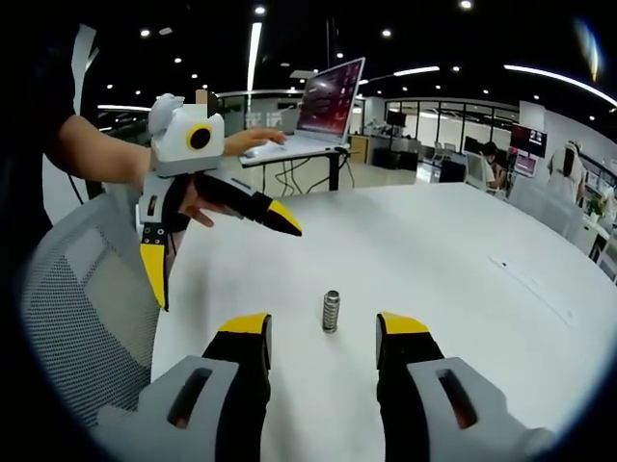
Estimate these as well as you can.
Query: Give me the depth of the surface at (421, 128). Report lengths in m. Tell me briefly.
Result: Depth: 5.05 m.
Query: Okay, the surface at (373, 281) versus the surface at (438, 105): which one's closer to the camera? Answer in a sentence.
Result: The surface at (373, 281) is closer.
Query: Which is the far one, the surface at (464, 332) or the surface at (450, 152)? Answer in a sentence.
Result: It would be the surface at (450, 152).
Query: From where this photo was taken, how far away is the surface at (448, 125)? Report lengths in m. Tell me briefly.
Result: Maybe 4.35 m.
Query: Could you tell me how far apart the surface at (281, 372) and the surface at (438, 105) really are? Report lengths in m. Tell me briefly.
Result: Somewhere around 6.66 m.
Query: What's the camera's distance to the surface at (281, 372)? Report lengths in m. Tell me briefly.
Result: 0.16 m from the camera.
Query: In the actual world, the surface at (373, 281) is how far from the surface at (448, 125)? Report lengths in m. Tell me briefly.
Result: Straight line: 6.20 m.
